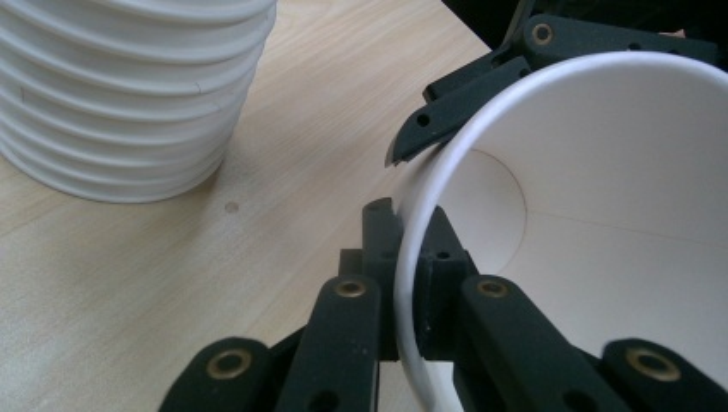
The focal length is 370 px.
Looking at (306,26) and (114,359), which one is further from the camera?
(306,26)

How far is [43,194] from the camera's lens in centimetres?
13.7

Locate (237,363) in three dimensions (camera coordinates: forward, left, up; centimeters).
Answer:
(5.9, 2.0, -2.5)

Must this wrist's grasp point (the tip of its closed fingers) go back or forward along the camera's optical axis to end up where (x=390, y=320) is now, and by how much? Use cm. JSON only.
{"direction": "back", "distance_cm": 3.4}

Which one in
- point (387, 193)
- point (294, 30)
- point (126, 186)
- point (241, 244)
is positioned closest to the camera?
point (126, 186)

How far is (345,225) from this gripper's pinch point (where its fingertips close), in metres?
0.092

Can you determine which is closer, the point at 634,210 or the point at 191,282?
the point at 634,210

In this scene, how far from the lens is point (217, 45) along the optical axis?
107 millimetres

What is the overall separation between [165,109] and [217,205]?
62 millimetres

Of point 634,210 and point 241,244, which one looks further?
point 241,244

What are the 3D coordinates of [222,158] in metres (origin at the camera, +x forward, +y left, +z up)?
(0.181, 0.069, 0.023)

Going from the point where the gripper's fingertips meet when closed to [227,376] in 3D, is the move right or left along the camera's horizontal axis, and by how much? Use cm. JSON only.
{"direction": "left", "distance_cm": 3.0}

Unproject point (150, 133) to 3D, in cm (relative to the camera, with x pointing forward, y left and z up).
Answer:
(12.3, 7.1, 2.4)

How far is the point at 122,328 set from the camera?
0.130m

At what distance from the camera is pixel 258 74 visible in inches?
8.85

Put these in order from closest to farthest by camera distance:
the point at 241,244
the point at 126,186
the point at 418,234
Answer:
1. the point at 418,234
2. the point at 126,186
3. the point at 241,244

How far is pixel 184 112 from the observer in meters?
0.121

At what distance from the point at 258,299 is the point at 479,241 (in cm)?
10.2

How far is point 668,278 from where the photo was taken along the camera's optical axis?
0.121 meters

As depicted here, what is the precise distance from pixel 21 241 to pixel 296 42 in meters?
0.196

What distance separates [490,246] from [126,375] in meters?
0.151

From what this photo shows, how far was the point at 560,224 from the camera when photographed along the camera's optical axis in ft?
0.525

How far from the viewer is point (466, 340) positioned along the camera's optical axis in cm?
7.2

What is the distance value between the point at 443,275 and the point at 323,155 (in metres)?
0.155

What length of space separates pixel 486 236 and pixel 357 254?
0.099 m

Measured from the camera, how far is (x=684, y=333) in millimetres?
116

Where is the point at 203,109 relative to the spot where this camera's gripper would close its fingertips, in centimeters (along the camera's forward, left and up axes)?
(1.2, 6.4, 4.0)
